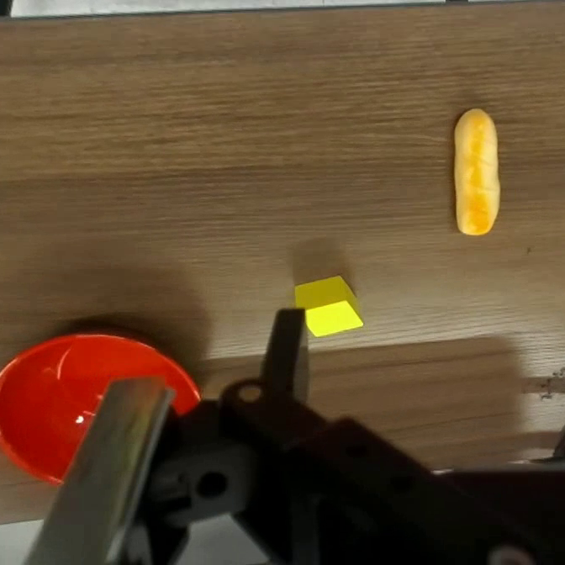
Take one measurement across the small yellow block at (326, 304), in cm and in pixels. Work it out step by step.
Actual size ≈ 4.6 cm
Endpoints: (320, 280), (334, 333)
Size in the image = √((334 − 320)² + (333 − 280)²) = 55 px
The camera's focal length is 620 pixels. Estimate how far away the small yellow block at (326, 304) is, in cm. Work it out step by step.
Depth = focal length × actual size ÷ size in the image = 620 × 4.6 ÷ 55 = 51.9 cm
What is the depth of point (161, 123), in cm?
43.5
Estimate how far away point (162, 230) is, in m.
0.474
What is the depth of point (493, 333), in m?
0.571
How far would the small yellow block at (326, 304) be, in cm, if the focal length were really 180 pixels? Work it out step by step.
Depth = focal length × actual size ÷ size in the image = 180 × 4.6 ÷ 55 = 15.1 cm
